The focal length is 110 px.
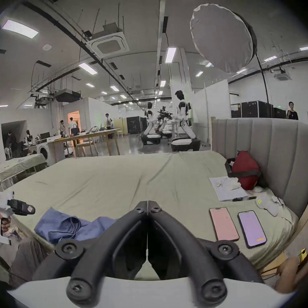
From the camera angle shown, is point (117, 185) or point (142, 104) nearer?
point (117, 185)

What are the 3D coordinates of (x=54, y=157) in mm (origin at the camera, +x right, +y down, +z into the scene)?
(-2520, 83, 2144)

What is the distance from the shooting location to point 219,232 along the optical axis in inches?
10.54

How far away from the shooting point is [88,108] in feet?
19.956

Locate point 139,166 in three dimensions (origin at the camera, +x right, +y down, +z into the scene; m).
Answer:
(-0.119, 0.105, 0.899)

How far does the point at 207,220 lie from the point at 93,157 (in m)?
1.384

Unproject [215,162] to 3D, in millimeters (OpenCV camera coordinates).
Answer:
(491, 68, 816)

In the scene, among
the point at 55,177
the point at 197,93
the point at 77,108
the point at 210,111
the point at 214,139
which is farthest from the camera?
the point at 77,108

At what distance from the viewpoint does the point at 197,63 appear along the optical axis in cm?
525.5

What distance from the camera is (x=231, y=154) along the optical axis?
0.765 meters

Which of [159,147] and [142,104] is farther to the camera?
[142,104]

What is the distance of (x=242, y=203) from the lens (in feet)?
1.205

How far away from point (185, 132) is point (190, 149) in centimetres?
43.8

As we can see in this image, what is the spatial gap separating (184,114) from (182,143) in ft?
2.194

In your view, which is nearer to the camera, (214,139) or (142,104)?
(214,139)

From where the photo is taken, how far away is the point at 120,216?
1.283 feet

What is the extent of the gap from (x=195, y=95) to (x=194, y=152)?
3.430 meters

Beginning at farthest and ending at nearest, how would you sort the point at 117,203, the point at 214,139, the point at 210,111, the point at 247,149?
the point at 210,111 → the point at 214,139 → the point at 247,149 → the point at 117,203

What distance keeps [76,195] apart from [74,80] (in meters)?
8.448

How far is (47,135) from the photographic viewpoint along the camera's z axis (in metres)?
4.895

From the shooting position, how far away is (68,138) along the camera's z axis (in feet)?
6.389

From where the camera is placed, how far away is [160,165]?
88.4cm

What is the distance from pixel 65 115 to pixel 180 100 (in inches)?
300.74
